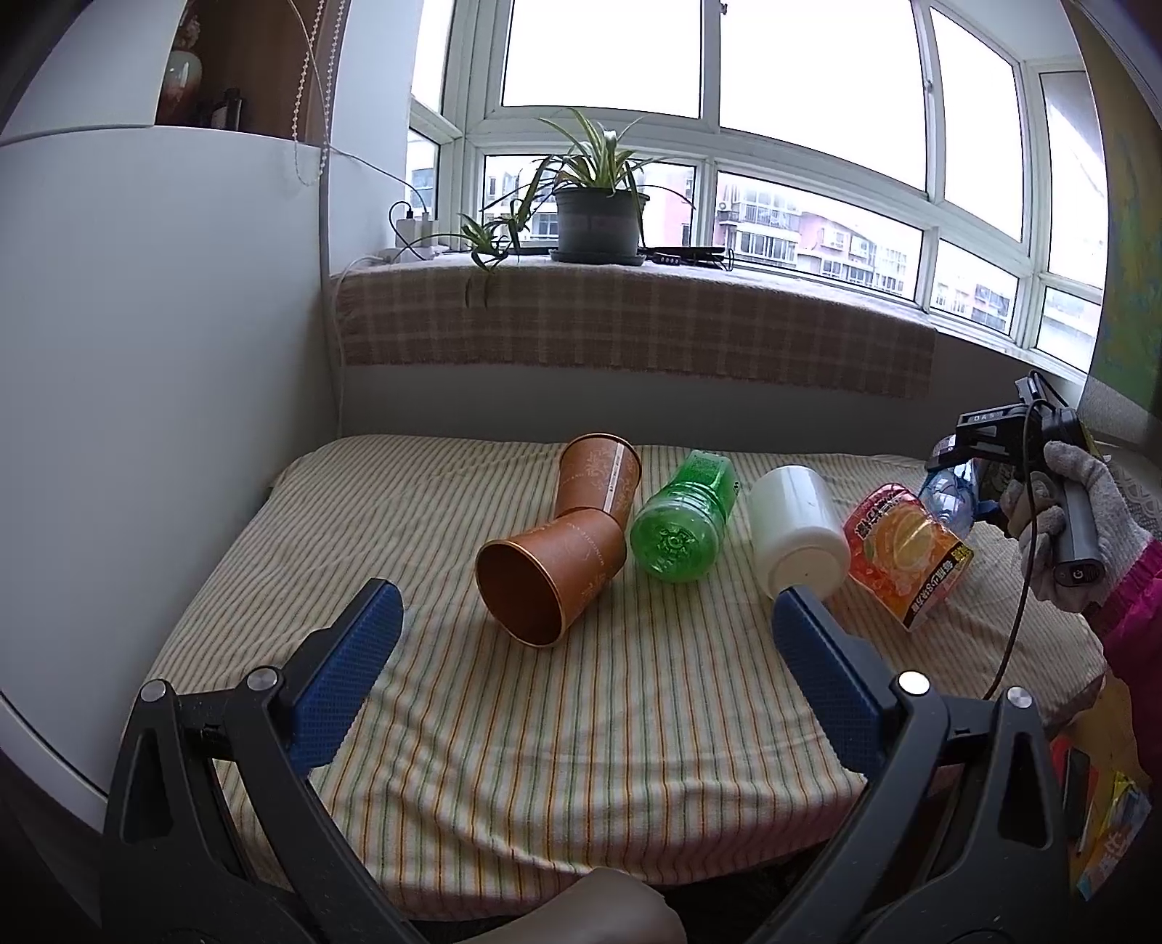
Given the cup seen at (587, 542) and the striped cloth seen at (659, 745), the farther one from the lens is the cup.
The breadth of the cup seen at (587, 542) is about 6.0 cm.
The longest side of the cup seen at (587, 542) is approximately 9.9 cm.
